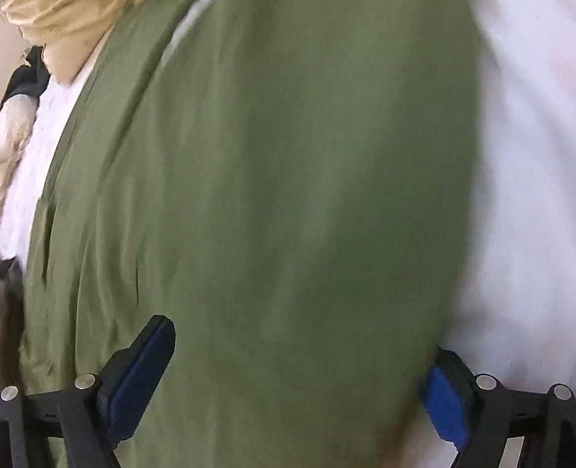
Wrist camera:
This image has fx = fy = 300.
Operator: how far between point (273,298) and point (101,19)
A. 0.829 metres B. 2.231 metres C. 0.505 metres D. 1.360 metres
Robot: C
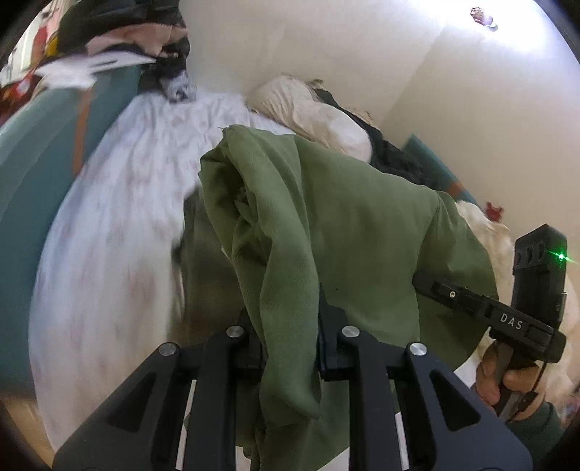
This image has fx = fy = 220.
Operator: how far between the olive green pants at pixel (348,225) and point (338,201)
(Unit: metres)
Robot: 0.018 metres.
